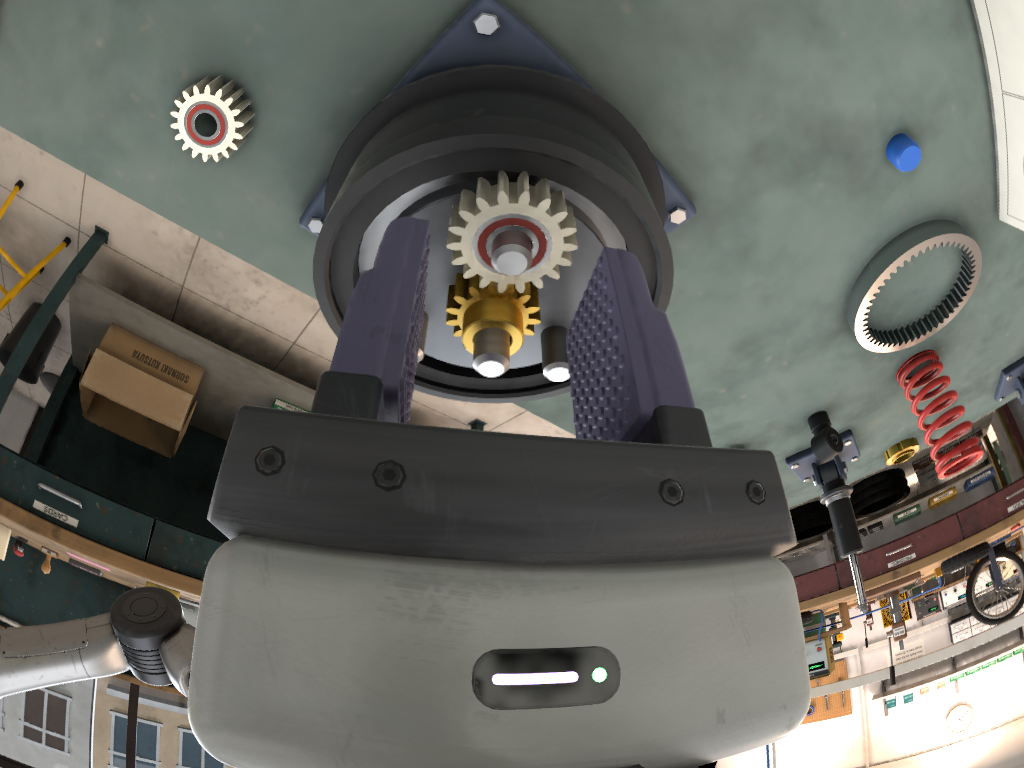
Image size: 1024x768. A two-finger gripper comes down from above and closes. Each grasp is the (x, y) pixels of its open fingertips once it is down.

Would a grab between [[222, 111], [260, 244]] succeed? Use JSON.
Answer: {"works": false, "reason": "finger_hits_object"}

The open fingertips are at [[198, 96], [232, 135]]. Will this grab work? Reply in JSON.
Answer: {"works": false, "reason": "too_narrow"}

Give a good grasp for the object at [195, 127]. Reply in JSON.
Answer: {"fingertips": [[178, 70], [253, 161]]}

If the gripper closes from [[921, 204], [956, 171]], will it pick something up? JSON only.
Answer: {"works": false, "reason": "misses"}

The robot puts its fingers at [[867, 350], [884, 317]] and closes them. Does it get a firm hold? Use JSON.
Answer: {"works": true}

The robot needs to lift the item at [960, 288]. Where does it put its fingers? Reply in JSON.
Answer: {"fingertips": [[949, 257], [980, 229]]}

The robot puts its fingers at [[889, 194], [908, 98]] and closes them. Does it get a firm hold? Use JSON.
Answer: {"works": true}

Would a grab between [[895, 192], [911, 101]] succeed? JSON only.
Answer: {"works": true}

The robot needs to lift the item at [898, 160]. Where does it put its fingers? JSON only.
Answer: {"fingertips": [[879, 176], [920, 121]]}

